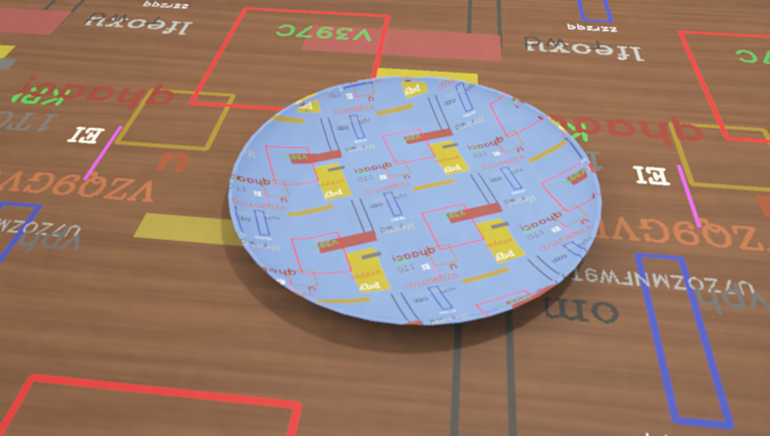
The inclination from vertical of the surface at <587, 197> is 59 deg.
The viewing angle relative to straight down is 45 deg.
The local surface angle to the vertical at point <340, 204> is 90 deg.
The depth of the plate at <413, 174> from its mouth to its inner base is 1.3 centimeters.
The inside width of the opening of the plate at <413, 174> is 18.3 centimeters.
